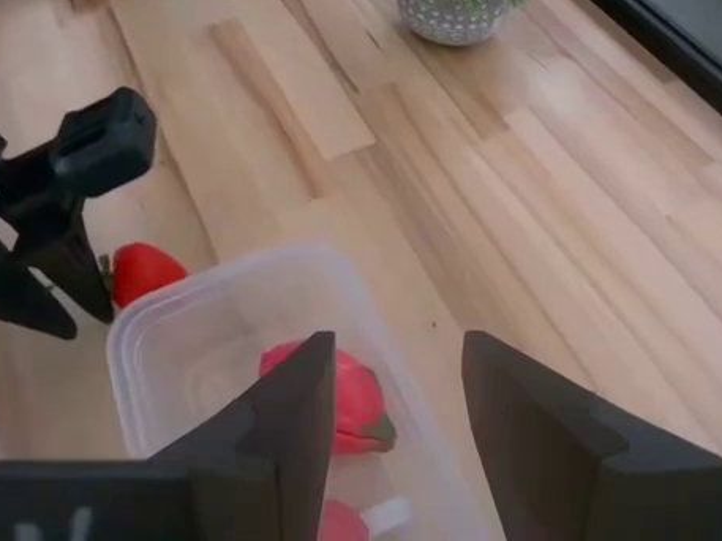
forward distance from the gripper tips along the tool axis to the red fruit at (x=146, y=269) = 171 mm
